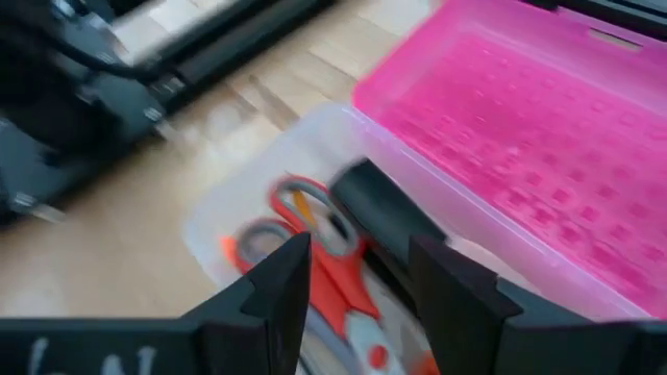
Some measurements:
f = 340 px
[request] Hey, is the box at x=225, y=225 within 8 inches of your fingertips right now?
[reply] yes
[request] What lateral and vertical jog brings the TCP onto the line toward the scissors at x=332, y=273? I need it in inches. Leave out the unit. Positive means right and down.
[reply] [-0.4, 1.8]
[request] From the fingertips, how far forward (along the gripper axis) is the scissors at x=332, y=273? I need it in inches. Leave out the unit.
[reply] 2.0
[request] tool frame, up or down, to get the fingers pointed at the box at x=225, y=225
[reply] down
